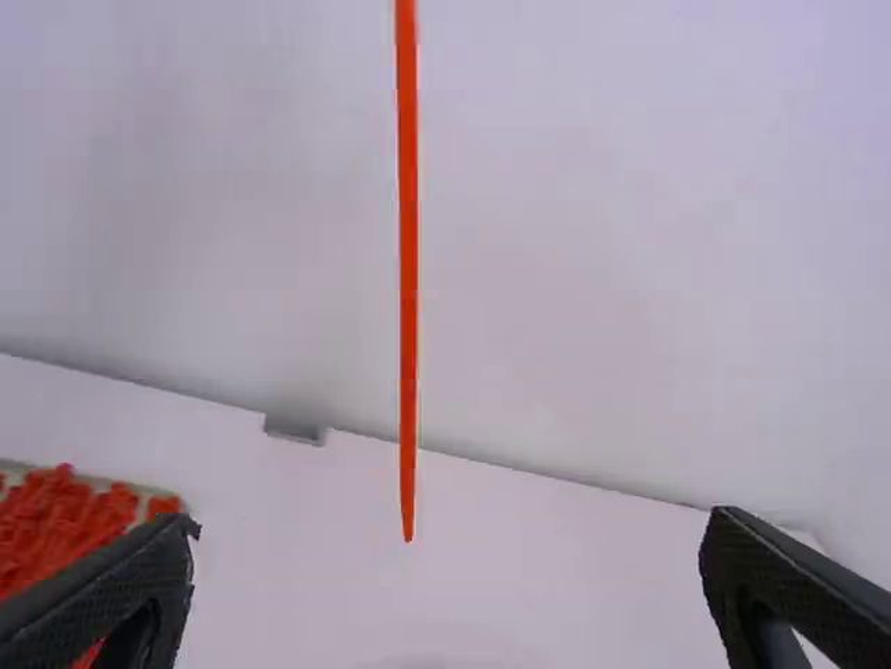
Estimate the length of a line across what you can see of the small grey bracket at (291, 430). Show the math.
True size ≈ 6.6 cm
Opposite edges: (263, 424), (324, 438)
Apparent size = √((324 - 263)² + (438 - 424)²) = 63 px
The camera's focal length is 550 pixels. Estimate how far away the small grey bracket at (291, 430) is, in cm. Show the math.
Distance = focal length · true size / apparent size = 550 · 6.6 / 63 = 57.6 cm
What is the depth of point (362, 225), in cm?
51.9
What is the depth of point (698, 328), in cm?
63.3
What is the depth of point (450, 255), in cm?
54.6
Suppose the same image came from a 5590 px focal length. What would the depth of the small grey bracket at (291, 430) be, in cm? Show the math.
Distance = focal length · true size / apparent size = 5590 · 6.6 / 63 = 585.6 cm
